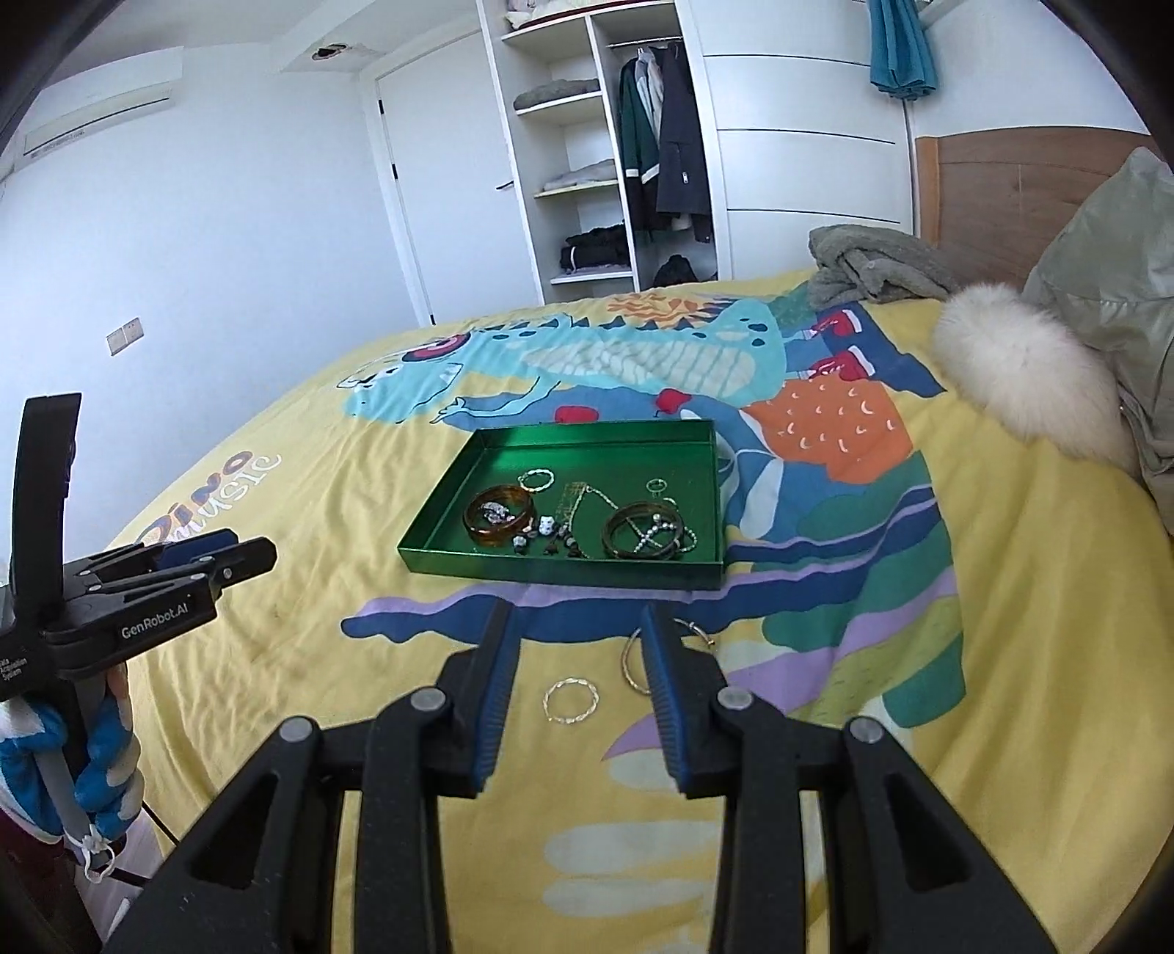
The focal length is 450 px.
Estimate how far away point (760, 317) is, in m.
0.84
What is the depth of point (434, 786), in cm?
6.0
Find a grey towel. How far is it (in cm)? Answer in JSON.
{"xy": [870, 263], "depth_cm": 59.1}
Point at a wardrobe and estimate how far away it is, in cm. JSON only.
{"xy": [805, 147], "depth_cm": 101.2}
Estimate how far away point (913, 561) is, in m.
0.27
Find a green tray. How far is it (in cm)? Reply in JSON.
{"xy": [617, 459], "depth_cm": 52.3}
